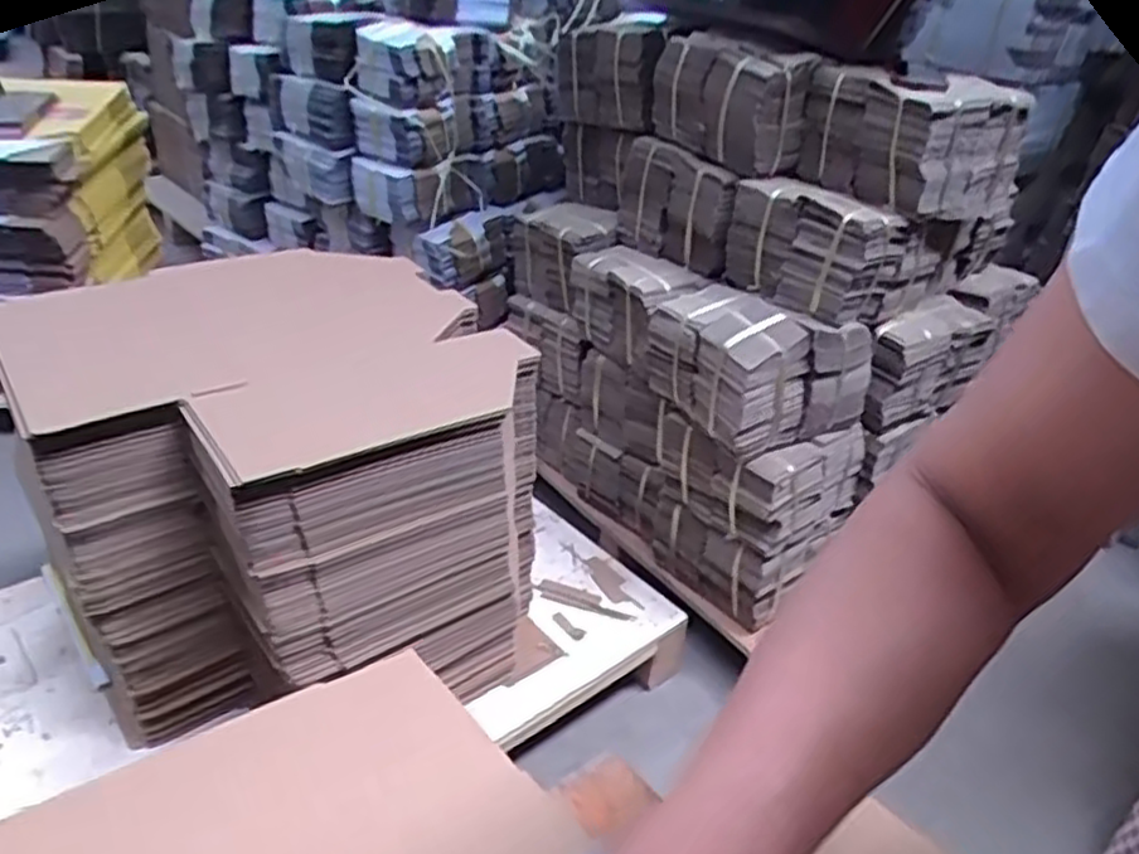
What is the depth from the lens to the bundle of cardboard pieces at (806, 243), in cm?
136.9
